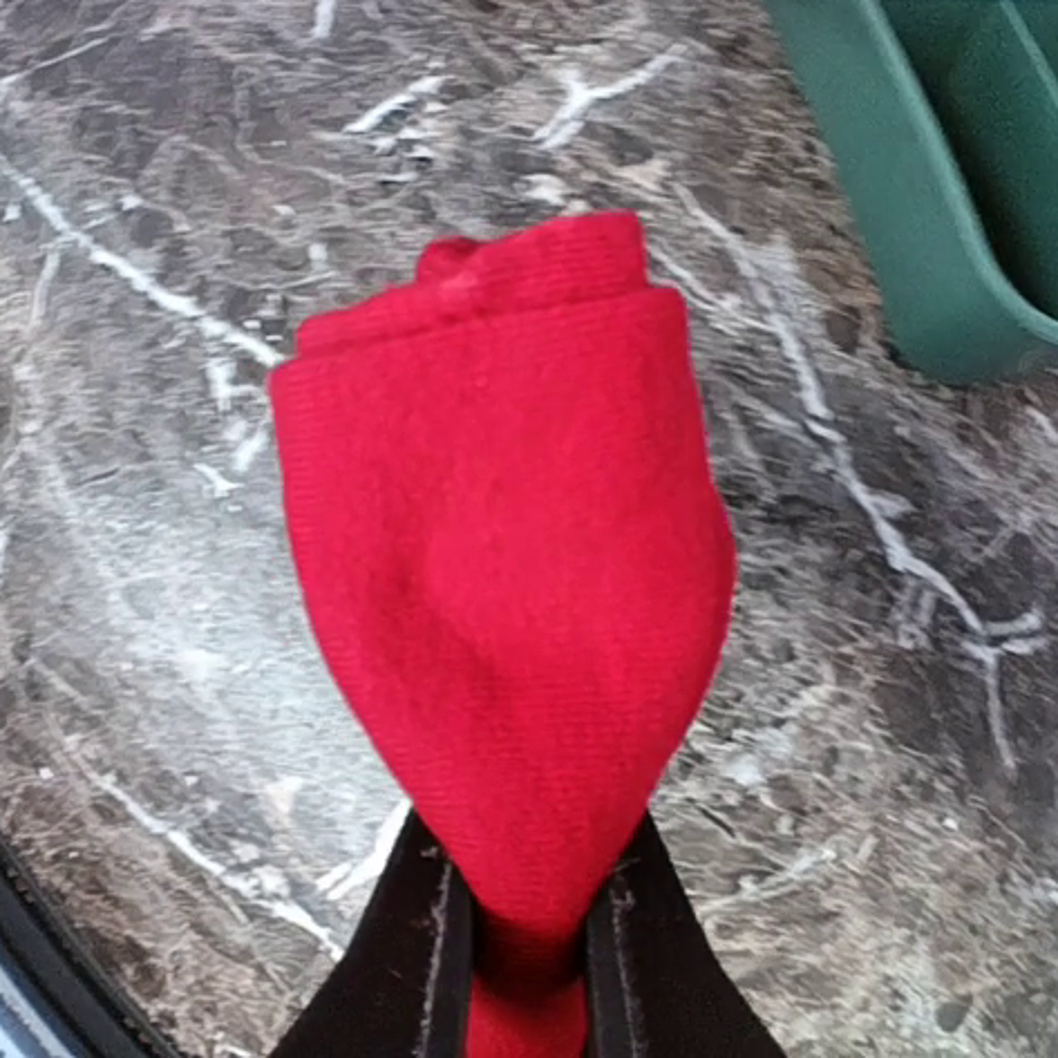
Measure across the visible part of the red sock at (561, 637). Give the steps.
Actual span ≈ 3.3 cm
Edges: (339, 683), (729, 603)
Span in pixels = sqrt((729 - 339)^2 + (683 - 603)^2) = 398 px
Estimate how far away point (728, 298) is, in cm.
23.7
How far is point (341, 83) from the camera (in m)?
0.259
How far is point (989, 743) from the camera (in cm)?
21.7
